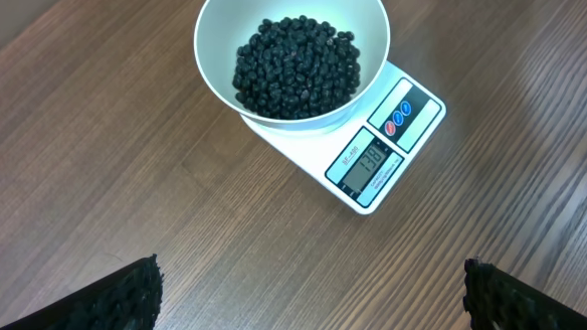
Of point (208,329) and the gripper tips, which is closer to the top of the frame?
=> The gripper tips are nearer the top of the frame than point (208,329).
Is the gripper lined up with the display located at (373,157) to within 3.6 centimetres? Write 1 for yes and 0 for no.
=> 0
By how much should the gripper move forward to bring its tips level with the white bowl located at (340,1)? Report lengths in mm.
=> Looks like 292 millimetres.
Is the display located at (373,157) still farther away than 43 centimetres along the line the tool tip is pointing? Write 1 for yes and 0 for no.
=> 0
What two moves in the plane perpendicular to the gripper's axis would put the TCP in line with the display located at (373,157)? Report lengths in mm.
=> To center the display located at (373,157) on the tool axis, the gripper moves 55 millimetres to the right and 71 millimetres down.
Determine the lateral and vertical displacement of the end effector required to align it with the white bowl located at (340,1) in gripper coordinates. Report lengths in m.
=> It's 0.02 metres to the right and 0.07 metres up in the gripper's frame.
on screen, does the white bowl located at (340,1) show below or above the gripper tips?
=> The white bowl located at (340,1) appears above the gripper tips in the image.
